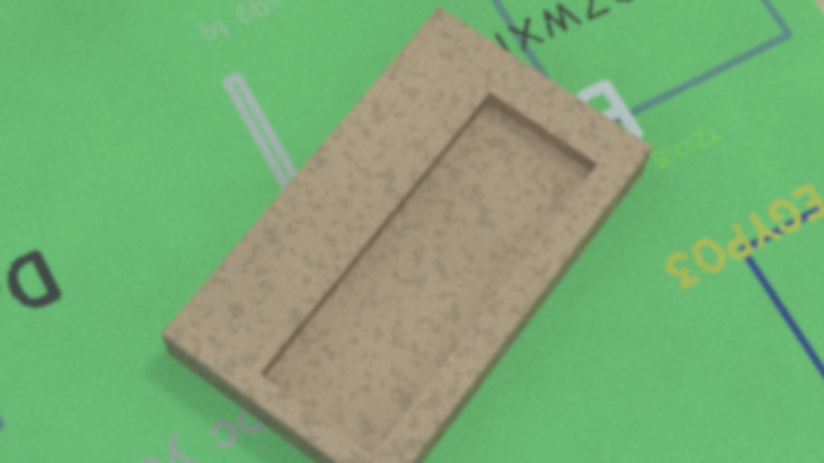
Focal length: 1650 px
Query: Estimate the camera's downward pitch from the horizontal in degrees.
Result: approx. 67°
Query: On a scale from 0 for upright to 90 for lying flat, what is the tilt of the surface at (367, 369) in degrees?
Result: approx. 90°
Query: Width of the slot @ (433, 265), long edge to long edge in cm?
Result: approx. 3 centimeters
